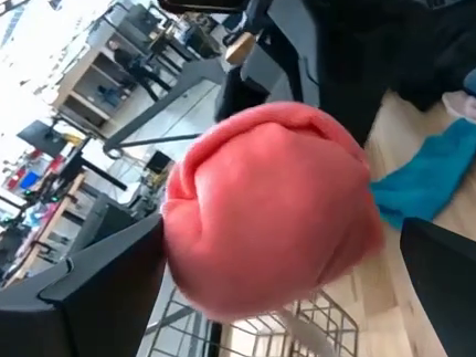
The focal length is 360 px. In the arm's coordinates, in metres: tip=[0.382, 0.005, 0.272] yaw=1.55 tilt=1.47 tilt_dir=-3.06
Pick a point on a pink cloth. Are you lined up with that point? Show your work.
Pink cloth: at (273, 200)
Where the gripper would land if lowered vertically: (292, 239)
Gap right in the image ~ 0.008 m (measured in the arm's xy plane; from this camera angle, the point appears left of the landing spot)
Gap up in the image ~ -0.008 m (measured in the arm's xy plane; from this camera angle, the point appears above the landing spot)
Image right, in the arm's axes = (cos(yaw), sin(yaw)) = (cos(1.55), sin(1.55)) = (0.021, 1.000)
Image up, in the arm's axes = (-sin(yaw), cos(yaw)) = (-1.000, 0.021)
Move = gap right * image right + gap up * image up = 0.008 * (0.021, 1.000) + (-0.008) * (-1.000, 0.021) = (0.008, 0.008) m
New position = tip + move = (0.382, 0.005) + (0.008, 0.008) = (0.390, 0.013) m
Length of the move = sqrt(0.008**2 + 0.008**2) = 0.011 m
Lined up (within 0.02 m)? 0.011 < 0.02, so yes
